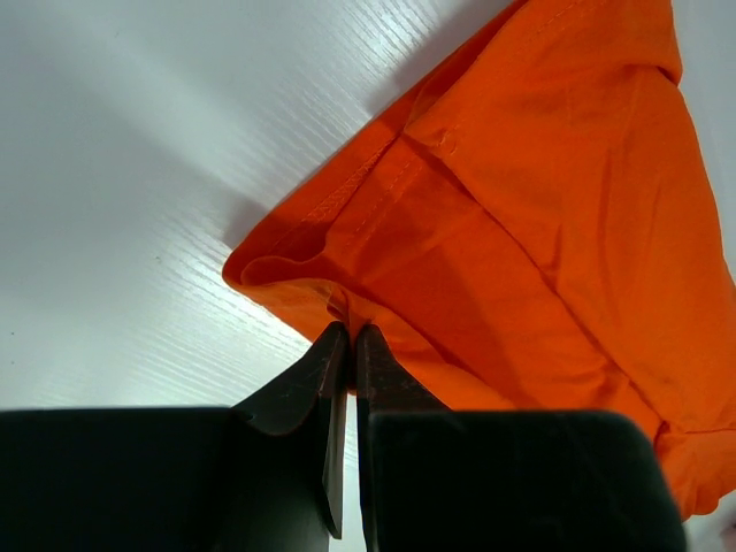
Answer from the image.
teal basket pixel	no teal basket in view
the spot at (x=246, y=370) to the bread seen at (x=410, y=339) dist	not found
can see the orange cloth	yes
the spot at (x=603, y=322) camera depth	26.7 centimeters
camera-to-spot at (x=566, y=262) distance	23.3 centimeters
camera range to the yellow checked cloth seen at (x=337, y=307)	not in view
